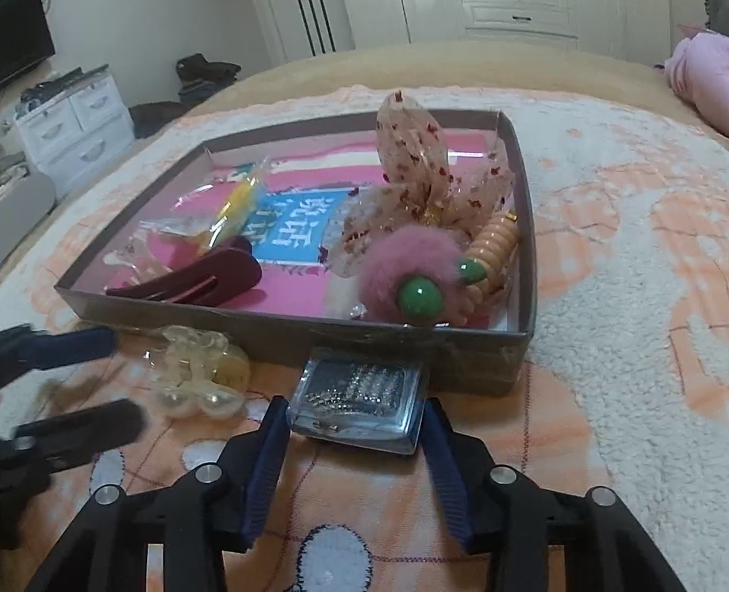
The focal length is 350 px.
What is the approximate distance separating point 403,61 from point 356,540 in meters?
0.977

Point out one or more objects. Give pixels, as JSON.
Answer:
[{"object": "pink pompom tie", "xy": [401, 275]}, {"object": "clear yellow pearl hair clip", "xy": [198, 370]}, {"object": "grey tray", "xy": [526, 264]}]

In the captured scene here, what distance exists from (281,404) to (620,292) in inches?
6.37

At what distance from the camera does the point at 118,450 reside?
12.5 cm

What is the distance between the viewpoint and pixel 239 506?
6.6cm

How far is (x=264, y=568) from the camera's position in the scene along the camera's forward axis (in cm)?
8.7

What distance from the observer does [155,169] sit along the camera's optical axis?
43.6 cm

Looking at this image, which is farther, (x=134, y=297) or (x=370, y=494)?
(x=134, y=297)

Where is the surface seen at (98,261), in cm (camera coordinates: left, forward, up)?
(21.6, 22.8, 3.2)

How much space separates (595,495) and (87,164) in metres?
1.707

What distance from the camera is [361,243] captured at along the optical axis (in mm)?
139

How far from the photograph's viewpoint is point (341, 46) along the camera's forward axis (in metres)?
2.512

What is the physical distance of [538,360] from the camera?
0.128 meters

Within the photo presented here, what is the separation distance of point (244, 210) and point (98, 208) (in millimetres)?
353

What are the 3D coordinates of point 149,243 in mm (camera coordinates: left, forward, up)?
(138, 196, 36)

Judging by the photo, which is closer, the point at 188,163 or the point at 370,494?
the point at 370,494

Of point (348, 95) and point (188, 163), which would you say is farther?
point (348, 95)

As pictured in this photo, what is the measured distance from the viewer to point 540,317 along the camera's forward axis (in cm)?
14.4
